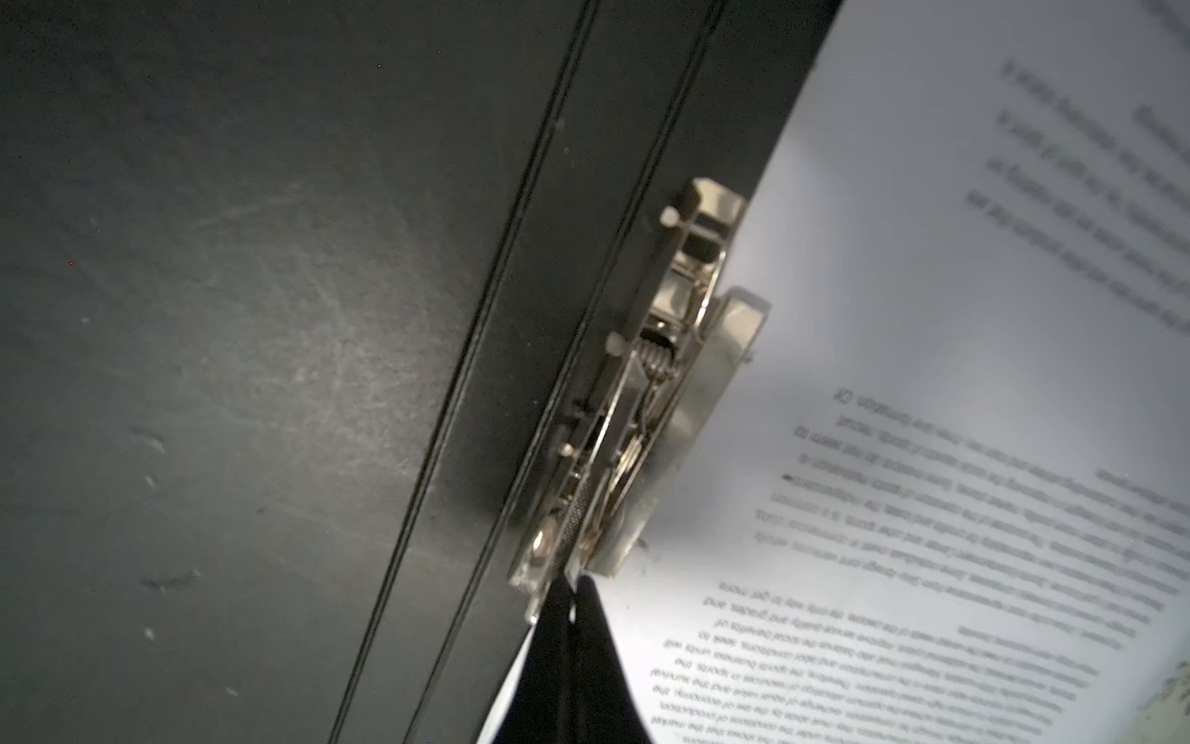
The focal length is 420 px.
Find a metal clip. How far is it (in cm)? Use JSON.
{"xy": [667, 373], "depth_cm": 8.3}
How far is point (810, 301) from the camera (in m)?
0.087
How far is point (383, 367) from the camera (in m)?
0.085
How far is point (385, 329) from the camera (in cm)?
8.3
